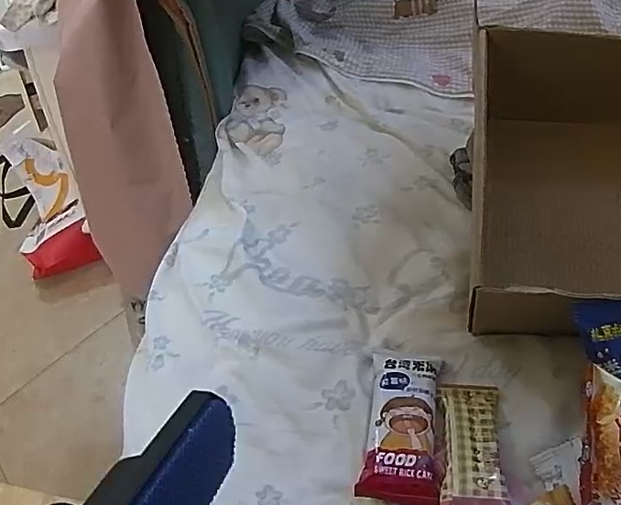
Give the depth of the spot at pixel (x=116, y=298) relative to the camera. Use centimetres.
approx. 112.9 centimetres
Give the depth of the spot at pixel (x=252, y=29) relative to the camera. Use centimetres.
approx. 73.9 centimetres
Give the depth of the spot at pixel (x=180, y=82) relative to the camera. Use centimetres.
approx. 60.3 centimetres
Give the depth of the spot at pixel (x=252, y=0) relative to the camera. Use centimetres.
approx. 75.3 centimetres
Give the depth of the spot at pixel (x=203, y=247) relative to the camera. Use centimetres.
approx. 47.3 centimetres
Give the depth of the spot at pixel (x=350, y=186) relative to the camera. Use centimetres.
approx. 49.8 centimetres
